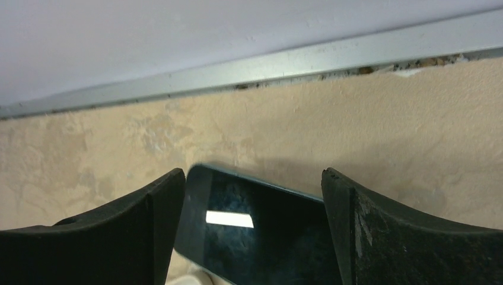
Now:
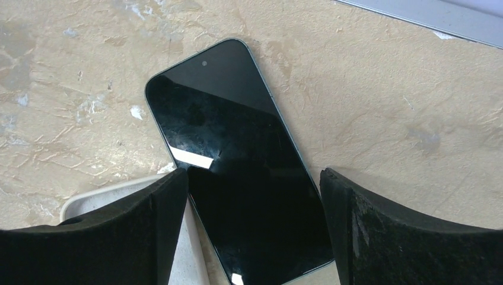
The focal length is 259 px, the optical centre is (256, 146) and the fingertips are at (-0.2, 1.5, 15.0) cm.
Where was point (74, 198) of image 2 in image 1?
out of view
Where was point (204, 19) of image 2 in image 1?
[195, 139]
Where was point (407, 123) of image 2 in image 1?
[393, 184]
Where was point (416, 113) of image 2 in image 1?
[402, 170]
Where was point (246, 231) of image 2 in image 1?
out of view
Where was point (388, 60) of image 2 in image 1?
[351, 121]
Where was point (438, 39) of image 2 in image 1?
[402, 78]
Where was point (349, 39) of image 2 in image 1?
[307, 114]
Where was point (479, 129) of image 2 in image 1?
[501, 168]
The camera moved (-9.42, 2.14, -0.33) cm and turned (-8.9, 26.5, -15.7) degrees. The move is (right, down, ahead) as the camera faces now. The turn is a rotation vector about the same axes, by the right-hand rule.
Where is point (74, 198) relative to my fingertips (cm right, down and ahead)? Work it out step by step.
In image 1: out of view, so can't triangulate
Depth by eye: about 16.1 cm
Right of the camera: about -11.5 cm
Down from the camera: about 3.2 cm
From the fingertips = (right, down, depth) - fingertips = (-11.5, 3.2, 16.1) - (-0.2, 1.5, 15.0) = (-11.3, 1.7, 1.1) cm
Would closing now pinch that exact spot? no
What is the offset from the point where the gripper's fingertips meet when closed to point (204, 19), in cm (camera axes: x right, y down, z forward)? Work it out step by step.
In image 1: (195, 139)
Lens distortion: small
With the camera's turn undone = (195, 139) rotated by (8.9, -26.5, 15.7) degrees = (51, 50)
Shift in x = 51 - 204 = -153 px
Pixels from centre = 51 - 256 = -205 px
Depth = (focal length * move right - pixels from centre * move ahead) / shift = (259 * (-9.42) - (-205) * (-0.33)) / (-153) = (-2439.78 - 67.65) / (-153) = -2507.43 / (-153) = 16.4 cm
Right of the camera = (x - centre x) * depth / focal length = (204 - 256) * 16.4 / 259 = -3.3 cm
Down from the camera = (y - centre y) * depth / focal length = (19 - 146) * 16.4 / 259 = -8.0 cm
From the fingertips = (right, down, depth) - fingertips = (-3.3, -8.0, 16.4) - (-0.2, 1.5, 15.0) = (-3.1, -9.5, 1.4) cm
Would closing now pinch that exact spot? no
